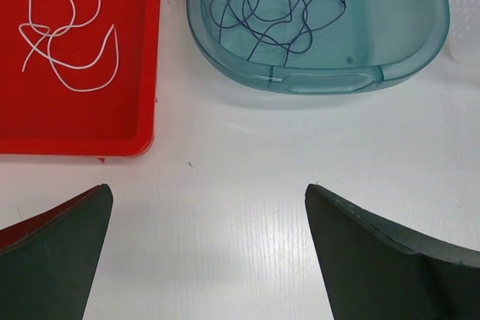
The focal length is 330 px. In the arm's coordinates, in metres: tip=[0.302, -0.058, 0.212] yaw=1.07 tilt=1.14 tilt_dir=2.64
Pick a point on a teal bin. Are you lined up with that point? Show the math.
Teal bin: pixel (300, 19)
Where the gripper would land if lowered vertically: (209, 219)
Offset right in the image ~ 0.109 m
Offset up in the image ~ 0.235 m
Image right, in the arm's axes = (cos(yaw), sin(yaw)) = (cos(1.07), sin(1.07)) = (0.480, 0.877)
Image up, in the arm's axes = (-sin(yaw), cos(yaw)) = (-0.877, 0.480)
Move = offset right * image right + offset up * image up = 0.109 * (0.480, 0.877) + 0.235 * (-0.877, 0.480) = (-0.154, 0.208) m
Target = tip + move = (0.302, -0.058) + (-0.154, 0.208) = (0.148, 0.150) m
Length of the move = sqrt((-0.154)**2 + 0.208**2) = 0.259 m
Lined up (within 0.02 m)? 0.259 >= 0.02, so no
